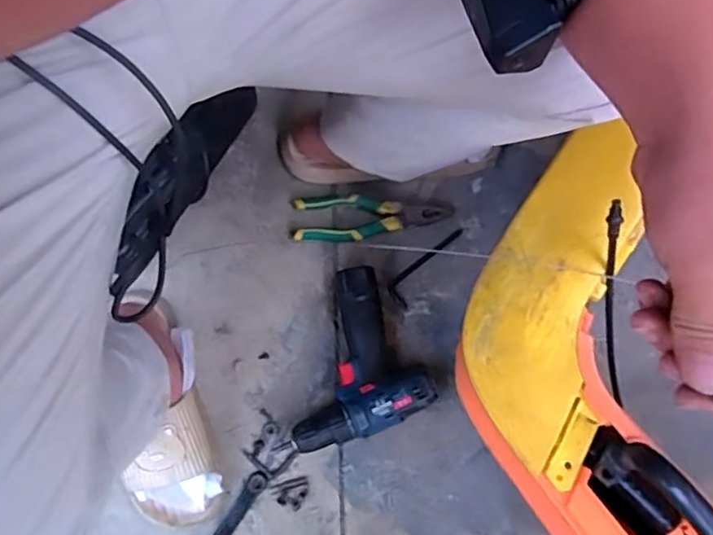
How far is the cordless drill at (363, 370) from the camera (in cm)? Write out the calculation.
Edges: (360, 265), (360, 439)
Actual size across the line of sight ≈ 21.4 cm
Size in pixels = 439 − 265 = 174 px
Focal length ≈ 600 px
Distance from the camera = focal length × actual size ÷ size in pixels = 600 × 21.4 ÷ 174 = 73.8 cm
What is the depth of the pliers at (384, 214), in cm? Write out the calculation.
Edges: (293, 207), (452, 207)
Actual size across the line of sight ≈ 21.0 cm
Size in pixels = 452 − 293 = 159 px
Distance from the camera = focal length × actual size ÷ size in pixels = 600 × 21.0 ÷ 159 = 79.2 cm
